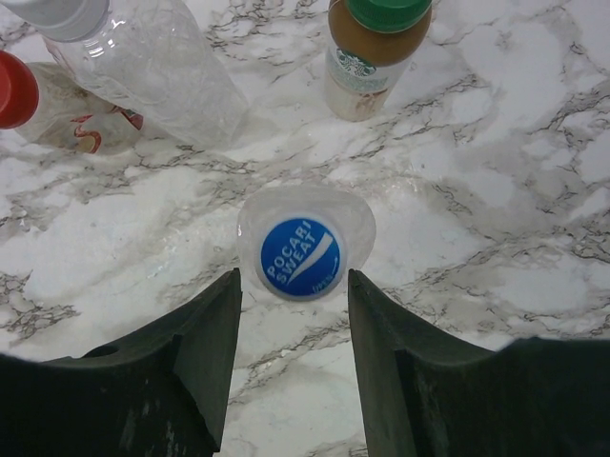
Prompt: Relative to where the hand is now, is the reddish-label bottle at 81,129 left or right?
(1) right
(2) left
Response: (2)

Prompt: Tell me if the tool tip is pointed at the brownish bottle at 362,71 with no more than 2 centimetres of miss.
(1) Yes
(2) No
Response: (2)

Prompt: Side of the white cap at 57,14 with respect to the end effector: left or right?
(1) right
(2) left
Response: (2)

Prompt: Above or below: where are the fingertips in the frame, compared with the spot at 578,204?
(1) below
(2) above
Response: (1)

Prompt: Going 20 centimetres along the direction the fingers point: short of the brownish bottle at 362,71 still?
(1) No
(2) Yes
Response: (1)

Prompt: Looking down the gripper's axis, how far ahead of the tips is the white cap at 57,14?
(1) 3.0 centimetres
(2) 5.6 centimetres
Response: (2)

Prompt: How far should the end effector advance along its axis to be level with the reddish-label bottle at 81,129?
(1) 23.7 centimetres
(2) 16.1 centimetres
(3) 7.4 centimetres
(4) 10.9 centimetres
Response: (2)

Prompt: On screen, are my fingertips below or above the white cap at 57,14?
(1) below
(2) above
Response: (1)

